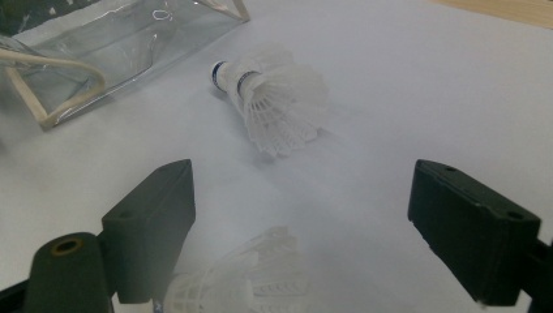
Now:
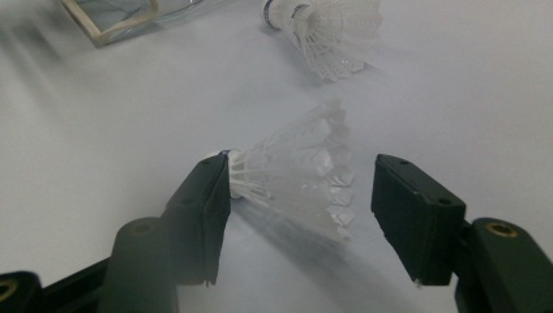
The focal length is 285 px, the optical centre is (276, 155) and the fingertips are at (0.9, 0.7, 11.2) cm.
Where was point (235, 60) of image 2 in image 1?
[185, 135]
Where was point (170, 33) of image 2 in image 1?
[120, 105]
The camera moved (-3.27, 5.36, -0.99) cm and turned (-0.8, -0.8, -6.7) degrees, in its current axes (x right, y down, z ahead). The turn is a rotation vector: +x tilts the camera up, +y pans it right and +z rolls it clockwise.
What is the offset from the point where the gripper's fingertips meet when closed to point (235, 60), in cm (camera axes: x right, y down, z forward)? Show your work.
Match in image 1: (185, 135)
Lens distortion: small
With the camera's turn undone = (185, 135) rotated by (0.8, 0.8, 6.7) degrees = (192, 121)
Disparity in y = 121 - 60 = 61 px
Pixels from centre = 121 - 155 = -34 px
Depth = (focal length * move down - pixels from centre * move ahead) / disparity = (285 * 5.36 - (-34) * (-0.99)) / 61 = (1527.6 - 33.66) / 61 = 1493.94 / 61 = 24.5 cm
Right of the camera = (x - centre x) * depth / focal length = (235 - 276) * 24.5 / 285 = -3.5 cm
Down from the camera = (y - centre y) * depth / focal length = (60 - 155) * 24.5 / 285 = -8.2 cm
Offset = (right, down, depth) - fingertips = (-3.5, -8.2, 24.5) - (0.9, 0.7, 11.2) = (-4.4, -8.9, 13.3) cm
Between the fingers? no
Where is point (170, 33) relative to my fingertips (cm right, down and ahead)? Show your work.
Match in image 1: (120, 105)
Lens distortion: small
With the camera's turn undone = (120, 105) rotated by (0.8, 0.8, 6.7) degrees = (132, 84)
Disparity in y = 84 - 33 = 51 px
Pixels from centre = 84 - 155 = -71 px
Depth = (focal length * move down - pixels from centre * move ahead) / disparity = (285 * 5.36 - (-71) * (-0.99)) / 51 = (1527.6 - 70.29) / 51 = 1457.31 / 51 = 28.6 cm
Right of the camera ≈ -10.8 cm
Down from the camera ≈ -12.4 cm
Offset = (right, down, depth) - fingertips = (-10.8, -12.4, 28.6) - (0.9, 0.7, 11.2) = (-11.7, -13.1, 17.4) cm
Between the fingers? no
